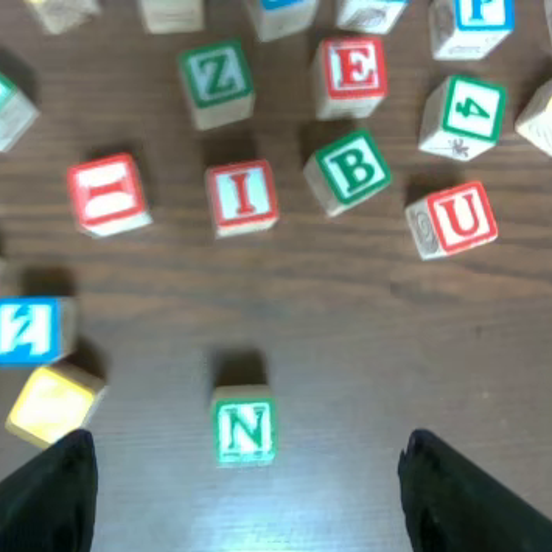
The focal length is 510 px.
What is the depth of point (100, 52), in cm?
27.2
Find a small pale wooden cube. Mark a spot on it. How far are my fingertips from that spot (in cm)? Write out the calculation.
Where the fingertips would meet: at (239, 459), depth ≈ 9.5 cm
Small pale wooden cube: at (62, 391), depth ≈ 23.4 cm
Forward = object depth − fingertip depth = 23.4 − 9.5 = 13.9 cm
Right of the fingertips ≈ -8.3 cm
Down from the fingertips ≈ 1.8 cm
Straight-line distance = √(forward² + right² + down²) = √(13.9² + (-8.3)² + 1.8²) = 16.3 cm
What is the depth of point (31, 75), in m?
0.27
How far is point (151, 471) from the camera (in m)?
0.26
